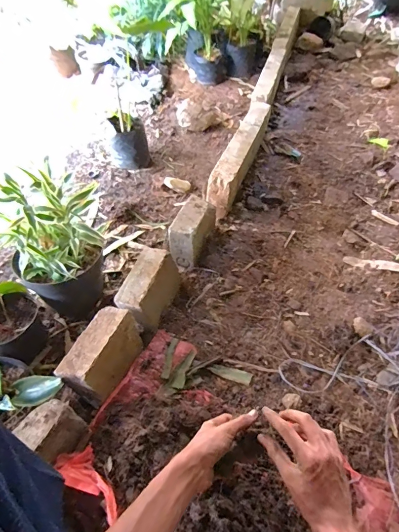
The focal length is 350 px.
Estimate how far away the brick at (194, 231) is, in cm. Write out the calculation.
Edge pixels: (208, 202), (176, 265)
Actual size ≈ 20.7 cm
Size in the image = √((208 − 176)² + (265 − 202)²) = 71 px
Depth = focal length × actual size / size in the image = 350 × 20.7 / 71 = 102.0 cm
